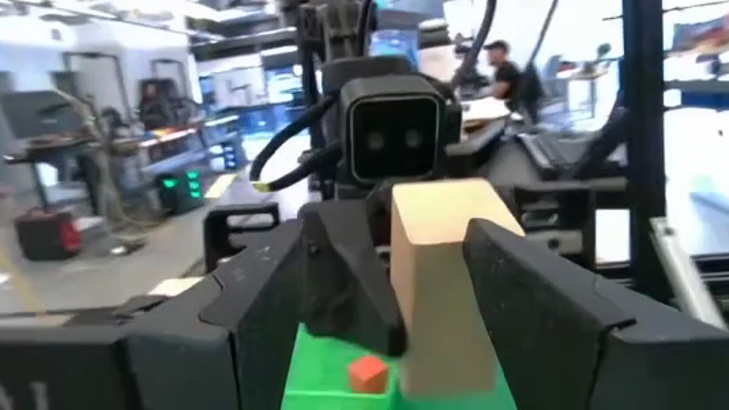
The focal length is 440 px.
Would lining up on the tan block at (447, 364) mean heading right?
yep
